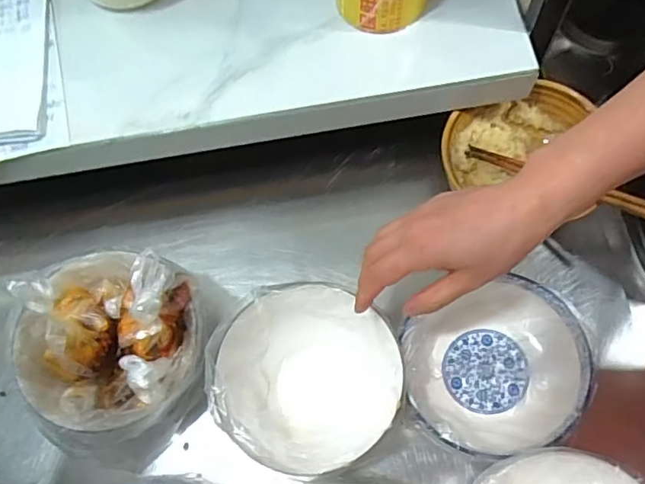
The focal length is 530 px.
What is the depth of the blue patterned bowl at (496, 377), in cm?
52.0
